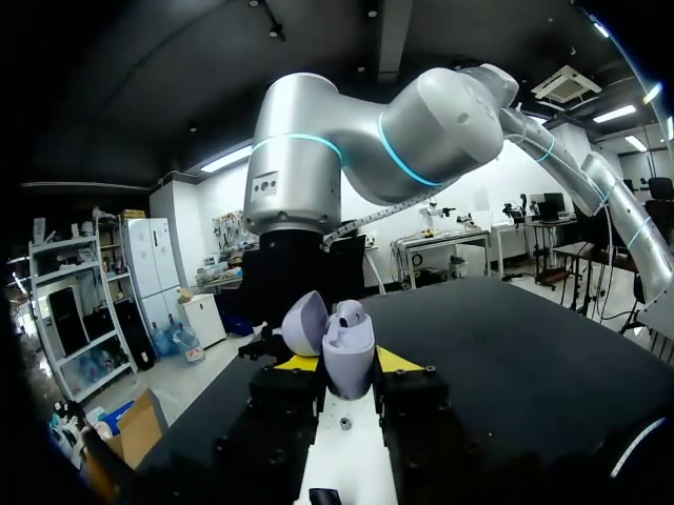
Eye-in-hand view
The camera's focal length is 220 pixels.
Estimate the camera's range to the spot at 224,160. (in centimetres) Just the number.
261.1
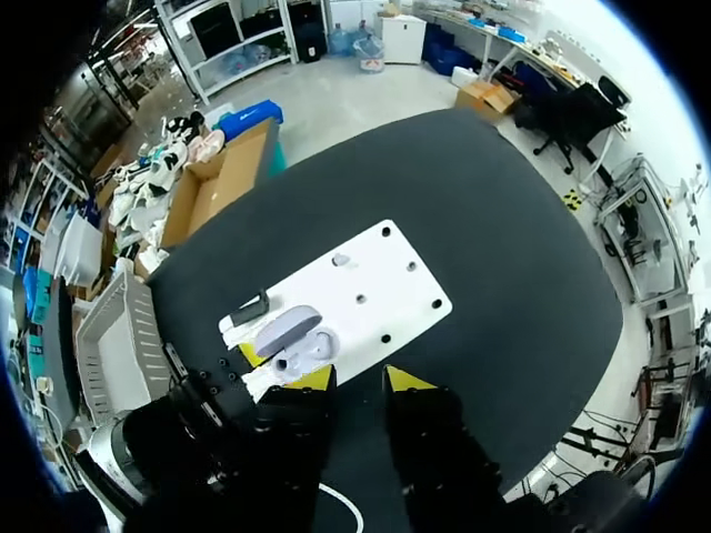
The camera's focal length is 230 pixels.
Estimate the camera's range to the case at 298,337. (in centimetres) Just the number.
14.0
